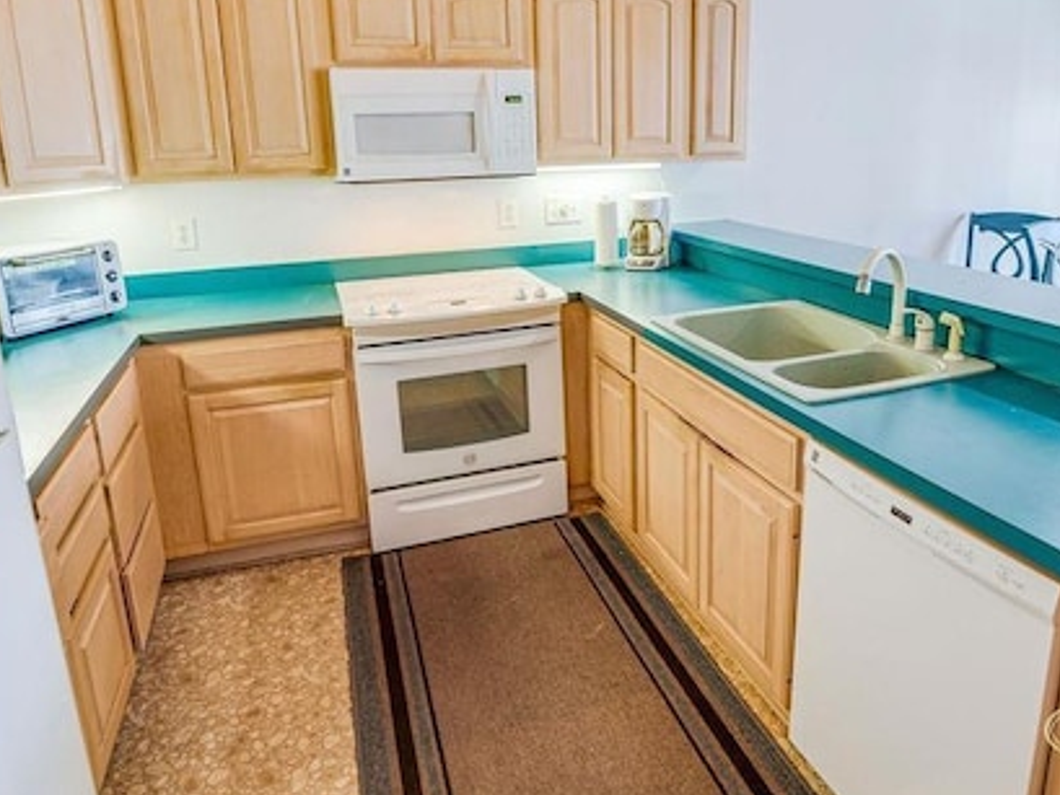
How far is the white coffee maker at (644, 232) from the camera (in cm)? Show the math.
Opposite edges: (649, 192), (647, 270)
Physical span: about 31.4 cm
Apparent span = sqrt((649 - 647)^2 + (270 - 192)^2) = 78 px
Focal length: about 750 px
Depth = focal length * physical span / apparent span = 750 * 31.4 / 78 = 301.9 cm
